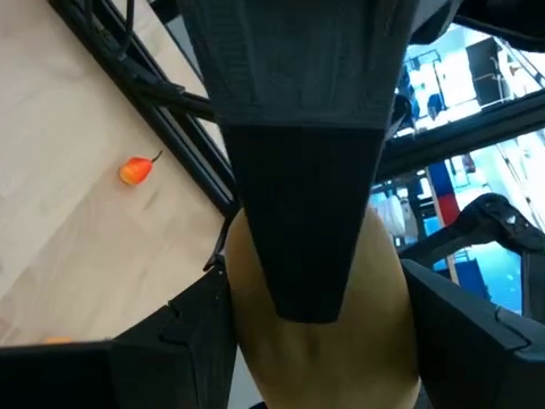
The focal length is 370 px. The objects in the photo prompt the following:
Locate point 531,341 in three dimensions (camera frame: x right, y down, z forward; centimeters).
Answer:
(4.3, 2.3, 5.9)

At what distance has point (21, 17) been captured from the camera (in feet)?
1.174

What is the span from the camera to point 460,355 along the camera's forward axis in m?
0.073

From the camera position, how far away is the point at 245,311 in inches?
3.38

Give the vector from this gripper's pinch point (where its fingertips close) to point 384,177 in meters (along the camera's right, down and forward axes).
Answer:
(0.128, -0.054, 0.354)

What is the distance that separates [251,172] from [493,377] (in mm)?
56

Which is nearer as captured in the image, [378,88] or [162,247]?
[378,88]

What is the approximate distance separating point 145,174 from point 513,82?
4.165m

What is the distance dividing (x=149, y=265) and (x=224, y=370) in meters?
0.348

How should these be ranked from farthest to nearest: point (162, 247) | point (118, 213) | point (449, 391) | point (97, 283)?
point (162, 247), point (118, 213), point (97, 283), point (449, 391)

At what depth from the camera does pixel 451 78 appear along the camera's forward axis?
3772 mm

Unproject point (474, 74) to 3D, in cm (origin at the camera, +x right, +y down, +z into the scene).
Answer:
(206.6, -133.4, 367.9)

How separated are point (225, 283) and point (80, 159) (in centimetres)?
33.9

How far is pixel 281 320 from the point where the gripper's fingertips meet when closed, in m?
0.030

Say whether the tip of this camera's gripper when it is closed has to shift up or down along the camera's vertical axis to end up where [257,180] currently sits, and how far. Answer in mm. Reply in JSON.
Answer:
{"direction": "up", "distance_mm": 24}

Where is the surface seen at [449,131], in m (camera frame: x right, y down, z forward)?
(0.206, -0.086, 0.421)

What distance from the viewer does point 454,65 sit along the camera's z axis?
375.6cm

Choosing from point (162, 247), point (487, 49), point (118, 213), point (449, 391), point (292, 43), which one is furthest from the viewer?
point (487, 49)

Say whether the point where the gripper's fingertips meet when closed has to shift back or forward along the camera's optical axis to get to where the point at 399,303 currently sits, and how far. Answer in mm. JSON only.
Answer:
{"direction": "back", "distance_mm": 26}

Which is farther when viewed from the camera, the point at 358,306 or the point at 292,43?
the point at 358,306

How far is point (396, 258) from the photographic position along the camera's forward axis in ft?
0.283

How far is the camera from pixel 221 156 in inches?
22.25

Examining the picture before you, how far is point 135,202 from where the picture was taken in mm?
416

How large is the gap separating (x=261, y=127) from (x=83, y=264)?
338 millimetres

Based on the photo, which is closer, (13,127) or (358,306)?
(358,306)

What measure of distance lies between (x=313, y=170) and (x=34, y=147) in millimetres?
351

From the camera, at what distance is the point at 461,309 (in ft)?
0.236
